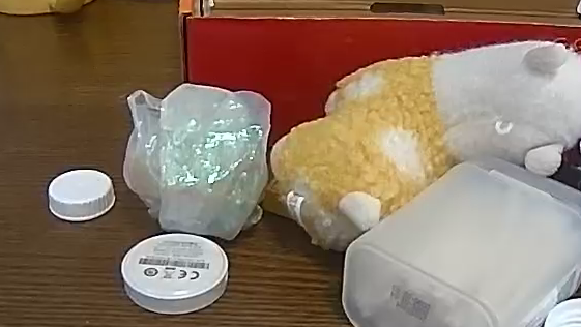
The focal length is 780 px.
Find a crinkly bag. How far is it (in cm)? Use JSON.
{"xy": [199, 159], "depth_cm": 28.8}
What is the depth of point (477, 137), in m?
0.297
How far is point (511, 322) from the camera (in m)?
0.238
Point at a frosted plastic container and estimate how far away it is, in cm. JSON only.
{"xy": [468, 273], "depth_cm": 24.5}
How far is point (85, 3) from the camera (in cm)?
57.9
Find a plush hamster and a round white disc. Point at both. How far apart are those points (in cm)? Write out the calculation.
Plush hamster: at (437, 128), depth ~ 30.4 cm
Round white disc: at (175, 270), depth ~ 28.6 cm
Offset in the image plane ~ 11.5 cm
Depth offset = 30.4 - 28.6 = 1.8 cm
Total distance = sqrt(offset in the image plane**2 + depth offset**2) = sqrt(11.5**2 + 1.8**2) = 11.6 cm
